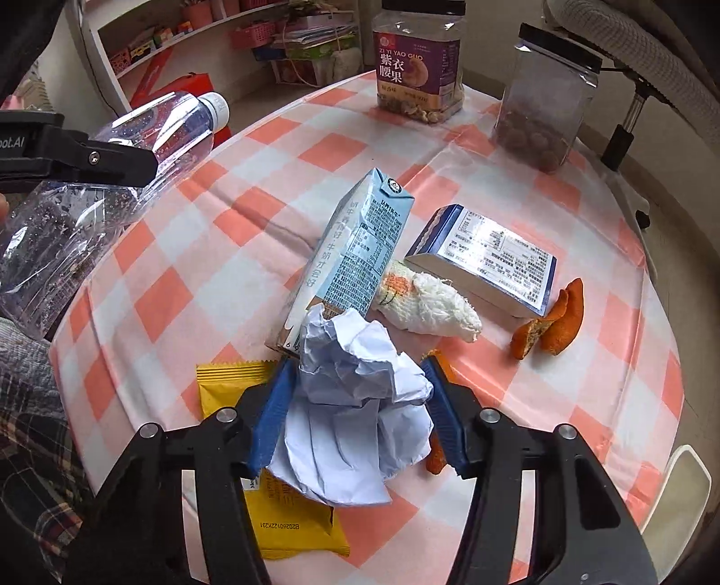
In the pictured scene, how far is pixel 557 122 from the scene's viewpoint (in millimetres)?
192

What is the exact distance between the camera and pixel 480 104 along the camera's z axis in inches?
12.05

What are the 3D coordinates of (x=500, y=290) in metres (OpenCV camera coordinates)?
(0.090, -0.002, 0.163)

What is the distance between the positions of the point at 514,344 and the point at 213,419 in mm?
164

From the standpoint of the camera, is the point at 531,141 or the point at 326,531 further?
the point at 531,141

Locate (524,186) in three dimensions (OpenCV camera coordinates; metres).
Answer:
(0.162, -0.107, 0.226)

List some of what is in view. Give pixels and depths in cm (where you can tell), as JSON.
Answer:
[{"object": "white foam fruit net", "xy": [428, 302]}, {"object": "blue-and-white box", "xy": [491, 261], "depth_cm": 17.2}, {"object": "crumpled paper ball", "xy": [356, 387], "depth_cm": 9.8}, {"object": "yellow snack wrapper", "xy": [279, 527]}, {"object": "milk carton", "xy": [351, 266], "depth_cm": 13.8}]

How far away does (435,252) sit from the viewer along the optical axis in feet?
0.584

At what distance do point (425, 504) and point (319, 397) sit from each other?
98 millimetres

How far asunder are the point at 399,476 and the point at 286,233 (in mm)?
193

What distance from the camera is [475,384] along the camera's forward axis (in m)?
0.154

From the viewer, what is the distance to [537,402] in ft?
0.468

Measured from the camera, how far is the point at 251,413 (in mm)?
78

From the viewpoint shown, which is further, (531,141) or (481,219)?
(531,141)

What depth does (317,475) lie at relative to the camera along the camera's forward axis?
94mm

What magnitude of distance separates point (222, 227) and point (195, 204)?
64 millimetres

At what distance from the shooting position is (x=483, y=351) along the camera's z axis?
0.163 meters

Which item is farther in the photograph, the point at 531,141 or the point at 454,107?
the point at 454,107
